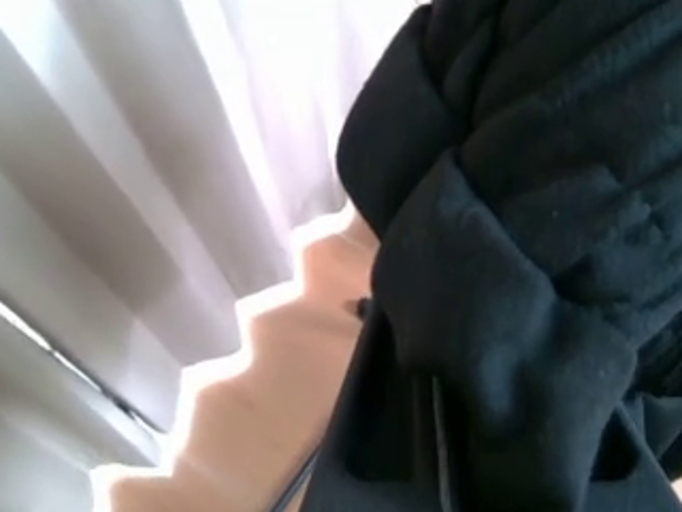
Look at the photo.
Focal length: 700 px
Give the 3D distance separating the surface at column 90, row 382 and the surface at column 118, row 404.
Answer: Around 0.1 metres
Estimate how far from the lens the surface at column 120, row 404 is.
Answer: Around 1.2 metres
Which is the more distant of the surface at column 90, row 382 and the surface at column 301, row 301?
Answer: The surface at column 301, row 301
Find the depth of the surface at column 92, row 406.
Answer: Around 1.2 metres
dist the surface at column 92, row 406 to the surface at column 214, row 342?
Answer: Around 0.3 metres
Can you tell how far the surface at column 214, row 342 is from the camera?
Answer: Around 1.4 metres
Estimate depth: the surface at column 103, row 112.
Answer: Around 1.0 metres
How far back from the lens is the surface at column 118, row 404?
Answer: Around 1.2 metres
